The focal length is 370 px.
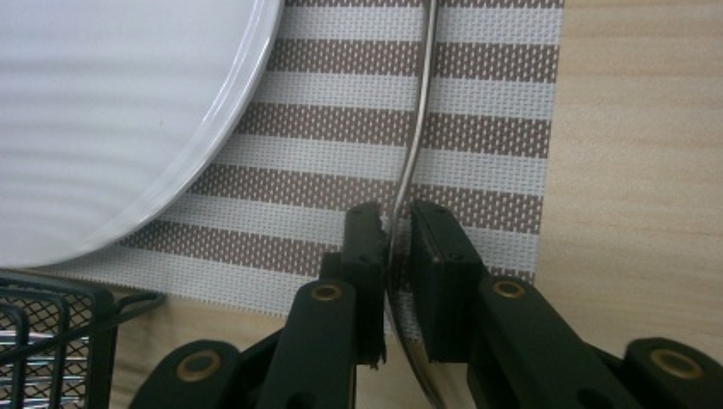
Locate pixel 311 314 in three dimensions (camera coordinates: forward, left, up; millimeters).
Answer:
(62, 8, -18)

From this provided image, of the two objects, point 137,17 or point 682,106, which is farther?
point 137,17

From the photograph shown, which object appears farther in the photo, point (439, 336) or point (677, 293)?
point (677, 293)

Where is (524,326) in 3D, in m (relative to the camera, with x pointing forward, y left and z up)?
(0.058, -0.026, -0.019)

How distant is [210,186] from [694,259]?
151 millimetres

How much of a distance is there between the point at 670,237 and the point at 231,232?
0.445ft

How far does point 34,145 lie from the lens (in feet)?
0.467

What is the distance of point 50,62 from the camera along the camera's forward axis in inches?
5.63

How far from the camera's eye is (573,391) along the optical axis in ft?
0.150

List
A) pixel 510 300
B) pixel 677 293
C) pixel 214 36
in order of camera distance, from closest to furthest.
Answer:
pixel 510 300 < pixel 677 293 < pixel 214 36

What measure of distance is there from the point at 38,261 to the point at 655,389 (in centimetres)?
16.7

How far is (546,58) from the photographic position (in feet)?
0.364

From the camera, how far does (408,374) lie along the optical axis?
0.117 meters

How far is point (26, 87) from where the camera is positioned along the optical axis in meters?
0.145

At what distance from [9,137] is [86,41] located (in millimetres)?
49

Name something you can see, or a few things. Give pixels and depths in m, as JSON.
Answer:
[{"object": "white plate", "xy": [103, 109], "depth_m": 0.138}, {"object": "striped placemat", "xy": [476, 109], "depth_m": 0.115}]

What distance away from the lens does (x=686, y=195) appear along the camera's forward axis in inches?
4.05

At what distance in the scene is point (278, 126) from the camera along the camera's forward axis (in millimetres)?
128
